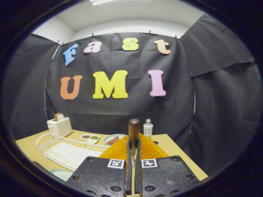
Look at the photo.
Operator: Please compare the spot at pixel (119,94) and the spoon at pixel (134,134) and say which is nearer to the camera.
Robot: spoon at pixel (134,134)
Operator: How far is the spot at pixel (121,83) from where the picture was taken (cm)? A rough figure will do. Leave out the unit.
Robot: 84
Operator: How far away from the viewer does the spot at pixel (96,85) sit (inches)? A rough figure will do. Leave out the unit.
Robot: 33
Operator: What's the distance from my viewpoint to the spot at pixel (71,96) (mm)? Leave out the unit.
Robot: 819
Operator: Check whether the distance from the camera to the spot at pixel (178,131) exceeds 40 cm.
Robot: Yes
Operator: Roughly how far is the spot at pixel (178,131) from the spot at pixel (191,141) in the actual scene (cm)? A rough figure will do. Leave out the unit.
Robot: 23
